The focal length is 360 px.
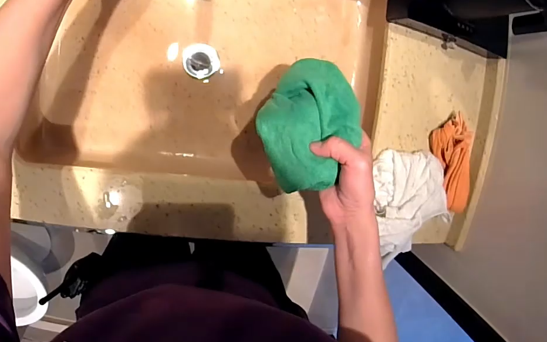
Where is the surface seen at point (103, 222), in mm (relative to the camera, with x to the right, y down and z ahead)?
(-258, 80, 504)

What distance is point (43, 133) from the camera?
0.534 metres

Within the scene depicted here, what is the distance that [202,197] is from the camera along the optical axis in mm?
534

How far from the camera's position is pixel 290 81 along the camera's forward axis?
0.439m

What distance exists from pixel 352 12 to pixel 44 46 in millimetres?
547

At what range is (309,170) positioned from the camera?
1.343 feet

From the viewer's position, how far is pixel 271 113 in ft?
1.333

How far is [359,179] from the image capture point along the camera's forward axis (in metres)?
0.386

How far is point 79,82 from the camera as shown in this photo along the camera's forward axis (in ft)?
1.756

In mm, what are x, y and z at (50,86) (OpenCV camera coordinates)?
(-382, -150, 527)

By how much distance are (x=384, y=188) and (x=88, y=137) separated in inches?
20.21

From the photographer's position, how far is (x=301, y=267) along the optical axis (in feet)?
5.123

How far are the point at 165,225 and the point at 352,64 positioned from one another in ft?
1.434

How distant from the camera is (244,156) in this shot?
0.630m

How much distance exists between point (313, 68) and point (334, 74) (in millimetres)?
28

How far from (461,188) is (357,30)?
34.6 centimetres

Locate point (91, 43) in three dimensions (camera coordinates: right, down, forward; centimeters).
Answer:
(-30.2, -22.0, 52.8)
